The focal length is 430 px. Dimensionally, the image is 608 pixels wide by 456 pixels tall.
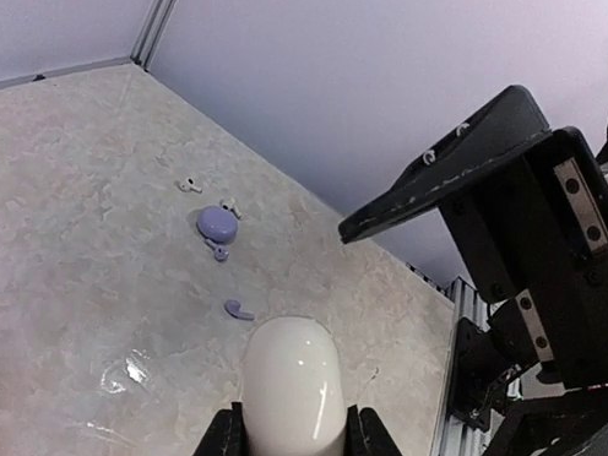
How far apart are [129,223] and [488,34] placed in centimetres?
55.9

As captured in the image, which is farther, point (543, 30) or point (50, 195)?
point (543, 30)

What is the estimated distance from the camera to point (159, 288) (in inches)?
15.86

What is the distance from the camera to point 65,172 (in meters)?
0.439

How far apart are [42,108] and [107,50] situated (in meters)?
0.252

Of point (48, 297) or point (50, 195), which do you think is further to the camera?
point (50, 195)

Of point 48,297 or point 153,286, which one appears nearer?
point 48,297

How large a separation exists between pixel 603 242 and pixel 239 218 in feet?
1.504

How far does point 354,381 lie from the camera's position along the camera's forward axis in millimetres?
443

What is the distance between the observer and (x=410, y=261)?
0.765 m

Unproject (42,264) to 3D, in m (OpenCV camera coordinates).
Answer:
(-0.237, 0.035, 0.343)

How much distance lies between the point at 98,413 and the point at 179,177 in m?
0.335

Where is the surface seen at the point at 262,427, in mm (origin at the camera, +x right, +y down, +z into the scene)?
(-8, 39, 79)

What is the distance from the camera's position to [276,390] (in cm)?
8.0

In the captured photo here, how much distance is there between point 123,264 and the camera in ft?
1.303

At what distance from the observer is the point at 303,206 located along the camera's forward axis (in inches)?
25.56

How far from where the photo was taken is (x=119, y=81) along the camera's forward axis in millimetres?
640
